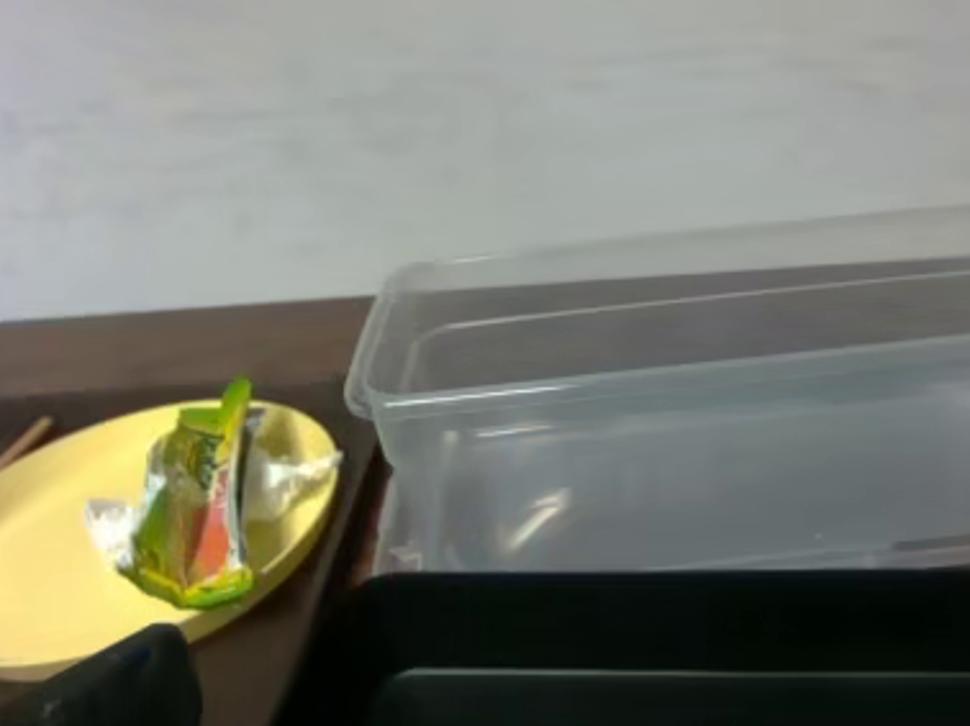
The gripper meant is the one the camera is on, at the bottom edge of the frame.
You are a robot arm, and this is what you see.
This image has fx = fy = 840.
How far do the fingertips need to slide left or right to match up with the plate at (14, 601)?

24.7 centimeters to the left

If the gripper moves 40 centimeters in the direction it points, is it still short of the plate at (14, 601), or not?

Nope

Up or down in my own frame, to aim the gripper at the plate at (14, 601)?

Down

